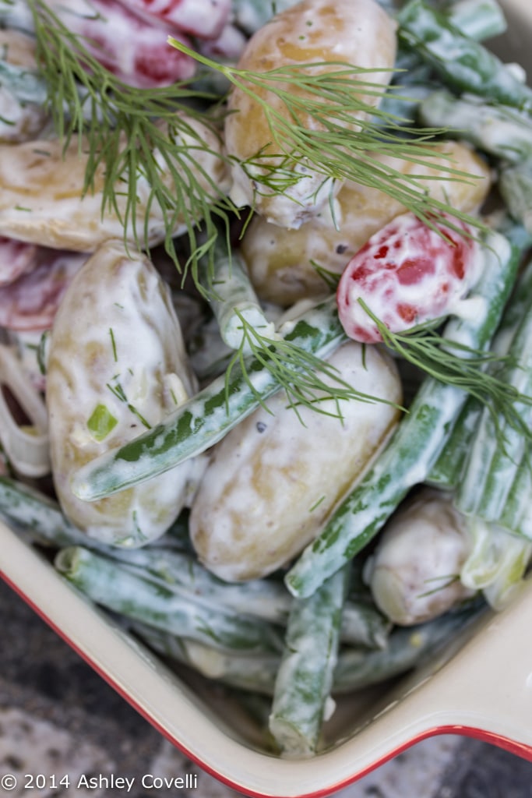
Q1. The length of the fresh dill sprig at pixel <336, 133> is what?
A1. 6cm

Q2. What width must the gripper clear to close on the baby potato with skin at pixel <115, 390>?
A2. 3cm

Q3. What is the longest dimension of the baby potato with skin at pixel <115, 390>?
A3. 5cm

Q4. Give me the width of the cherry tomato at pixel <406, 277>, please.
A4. 2cm

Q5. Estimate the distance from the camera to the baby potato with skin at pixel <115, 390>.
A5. 23cm

